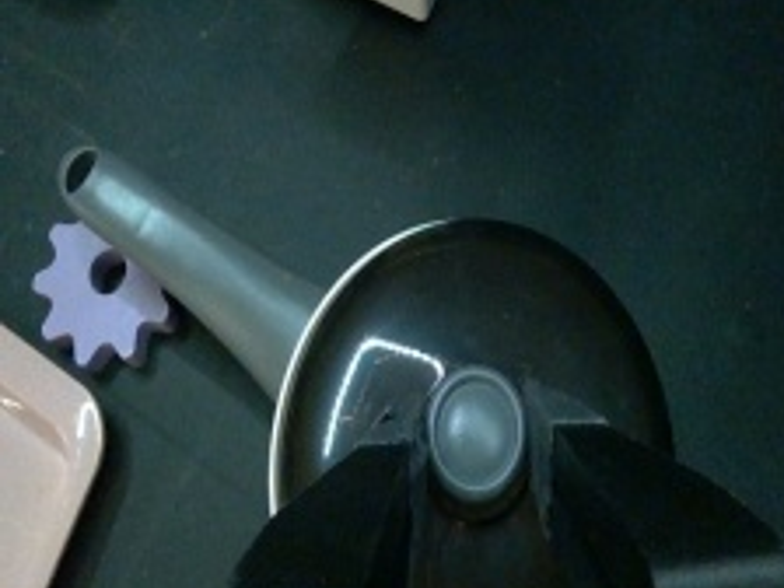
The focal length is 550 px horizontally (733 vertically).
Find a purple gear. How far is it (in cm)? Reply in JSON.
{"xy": [103, 306], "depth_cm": 18.8}
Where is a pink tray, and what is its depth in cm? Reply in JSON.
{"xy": [50, 428], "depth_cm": 17.8}
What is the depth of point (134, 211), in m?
0.174
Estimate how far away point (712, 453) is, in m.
0.187
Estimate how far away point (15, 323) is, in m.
0.193
